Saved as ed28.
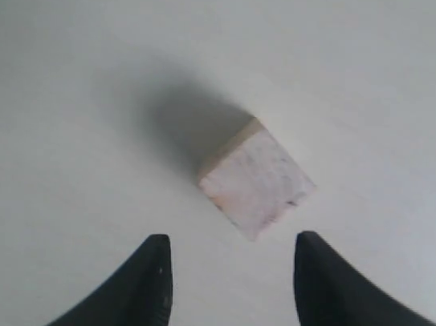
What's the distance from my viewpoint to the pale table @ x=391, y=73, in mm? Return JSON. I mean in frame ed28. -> {"estimate_mm": 199}
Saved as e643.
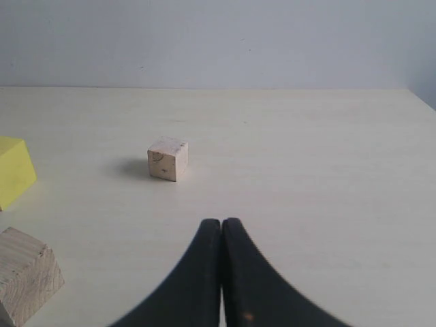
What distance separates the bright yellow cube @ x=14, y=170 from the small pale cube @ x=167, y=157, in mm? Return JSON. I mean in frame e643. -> {"estimate_mm": 175}
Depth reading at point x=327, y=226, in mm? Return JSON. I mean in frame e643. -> {"estimate_mm": 376}
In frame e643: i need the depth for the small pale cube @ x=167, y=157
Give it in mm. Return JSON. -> {"estimate_mm": 419}
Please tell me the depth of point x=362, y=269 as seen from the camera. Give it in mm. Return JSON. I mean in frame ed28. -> {"estimate_mm": 225}
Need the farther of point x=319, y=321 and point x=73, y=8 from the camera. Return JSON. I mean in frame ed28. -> {"estimate": "point x=73, y=8"}
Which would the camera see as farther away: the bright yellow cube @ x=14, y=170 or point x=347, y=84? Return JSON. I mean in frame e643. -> {"estimate": "point x=347, y=84"}
